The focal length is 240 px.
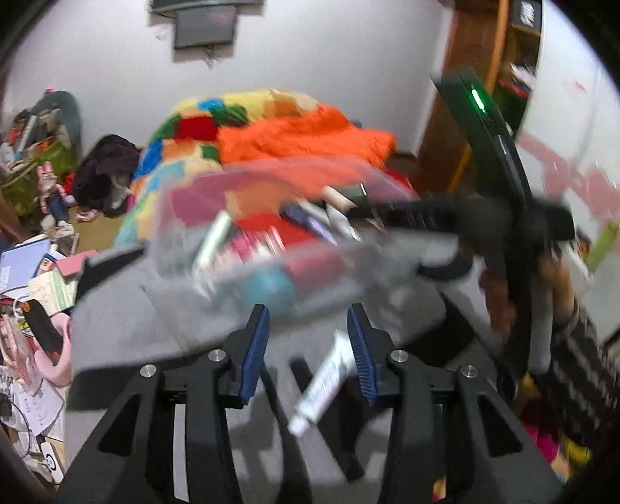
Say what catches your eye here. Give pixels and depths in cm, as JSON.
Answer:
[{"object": "white tube", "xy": [324, 384], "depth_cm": 14.7}]

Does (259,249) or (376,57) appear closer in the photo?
(259,249)

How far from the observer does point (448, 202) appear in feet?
0.345

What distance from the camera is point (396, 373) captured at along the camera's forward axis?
0.069 metres

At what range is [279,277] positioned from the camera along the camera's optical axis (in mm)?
154

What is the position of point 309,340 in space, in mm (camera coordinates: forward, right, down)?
(181, 0, 72)

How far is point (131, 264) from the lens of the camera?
0.210 m

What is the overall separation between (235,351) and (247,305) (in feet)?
0.255

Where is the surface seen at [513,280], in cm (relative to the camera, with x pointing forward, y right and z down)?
(11.2, 13.2, 2.0)

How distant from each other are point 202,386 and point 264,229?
20.9 centimetres

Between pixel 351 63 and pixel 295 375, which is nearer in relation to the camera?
pixel 295 375

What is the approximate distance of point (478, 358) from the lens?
0.169 metres

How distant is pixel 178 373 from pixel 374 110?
2263 millimetres

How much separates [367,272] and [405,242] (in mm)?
45

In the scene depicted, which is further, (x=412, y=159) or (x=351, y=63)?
(x=412, y=159)

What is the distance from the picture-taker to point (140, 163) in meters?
0.605

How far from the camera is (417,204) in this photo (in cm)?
11.8

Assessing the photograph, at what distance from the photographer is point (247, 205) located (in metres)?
0.280
